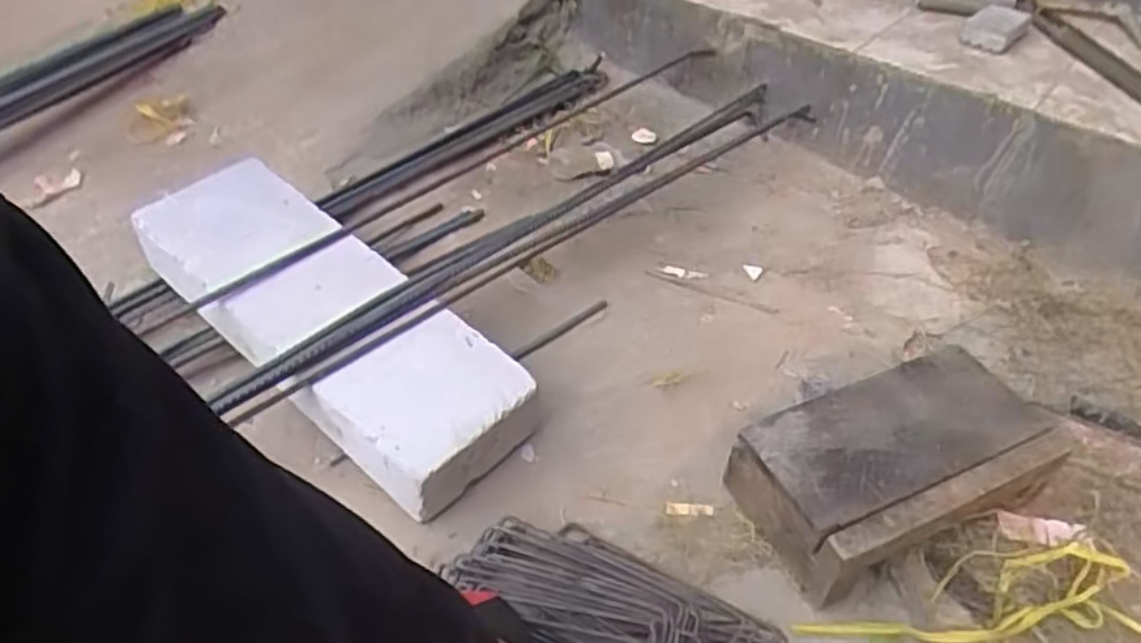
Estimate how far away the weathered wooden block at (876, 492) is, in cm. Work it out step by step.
Endpoints: (760, 535), (1018, 395)
Physical size ~ 35.5 cm
Size in the image = sqrt((1018 - 760)**2 + (535 - 395)**2) = 294 px
Focal length ~ 810 px
Distance from the camera = focal length * physical size / size in the image = 810 * 35.5 / 294 = 97.8 cm
